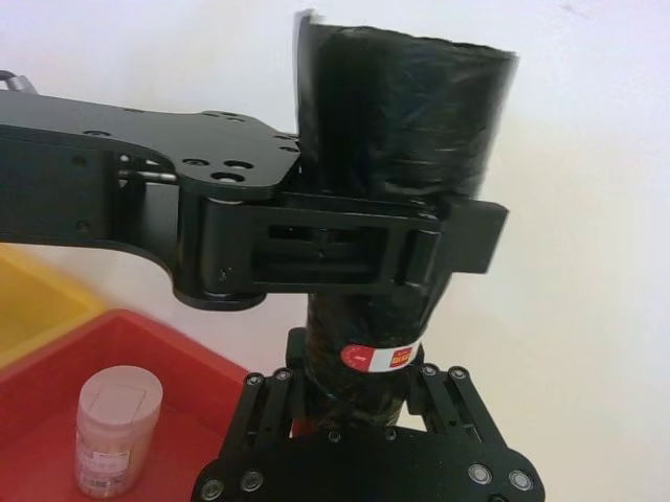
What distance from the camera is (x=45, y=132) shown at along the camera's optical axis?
0.248 feet

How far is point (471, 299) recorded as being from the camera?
274 millimetres

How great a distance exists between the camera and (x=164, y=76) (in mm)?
290

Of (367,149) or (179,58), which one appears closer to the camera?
(367,149)

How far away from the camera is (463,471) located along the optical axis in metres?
0.099

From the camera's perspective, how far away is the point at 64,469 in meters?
0.291

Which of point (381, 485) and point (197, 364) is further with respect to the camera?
point (197, 364)

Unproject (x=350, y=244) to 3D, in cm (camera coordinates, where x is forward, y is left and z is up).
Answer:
(9.8, -0.3, 0.2)

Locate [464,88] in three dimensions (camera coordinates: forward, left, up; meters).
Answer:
(0.087, -0.027, 0.034)

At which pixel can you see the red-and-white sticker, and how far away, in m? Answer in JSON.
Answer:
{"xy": [380, 358], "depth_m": 0.127}

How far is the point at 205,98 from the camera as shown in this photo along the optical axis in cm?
28.6

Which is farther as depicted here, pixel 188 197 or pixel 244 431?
pixel 244 431

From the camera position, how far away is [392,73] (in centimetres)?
8.3

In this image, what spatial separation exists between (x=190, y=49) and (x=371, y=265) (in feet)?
0.823

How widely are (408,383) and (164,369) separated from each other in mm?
271

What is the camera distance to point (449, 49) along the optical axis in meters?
0.082

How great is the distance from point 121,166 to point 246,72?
0.682 feet

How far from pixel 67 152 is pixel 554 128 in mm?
233
